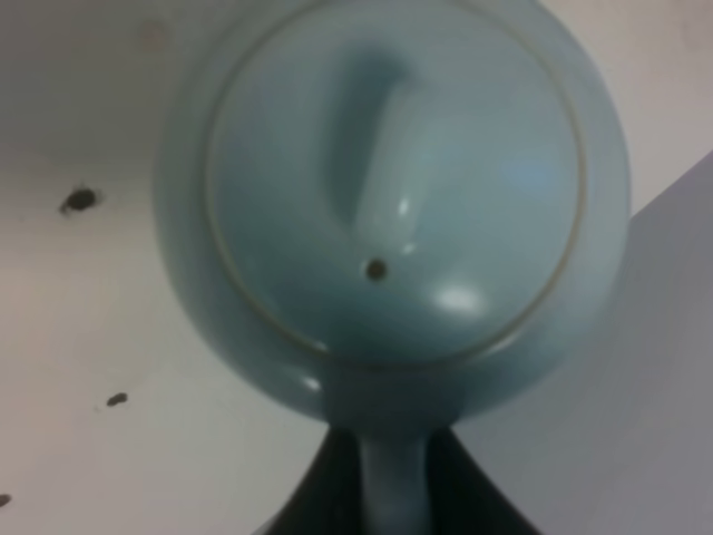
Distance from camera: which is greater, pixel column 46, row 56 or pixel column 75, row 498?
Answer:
Pixel column 75, row 498.
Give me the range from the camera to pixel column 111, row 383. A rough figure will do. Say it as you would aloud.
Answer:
Twenty-seven centimetres.
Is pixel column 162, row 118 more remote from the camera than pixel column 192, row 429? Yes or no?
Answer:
No.
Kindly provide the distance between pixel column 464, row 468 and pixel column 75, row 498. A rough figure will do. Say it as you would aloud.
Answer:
Twenty-nine centimetres.
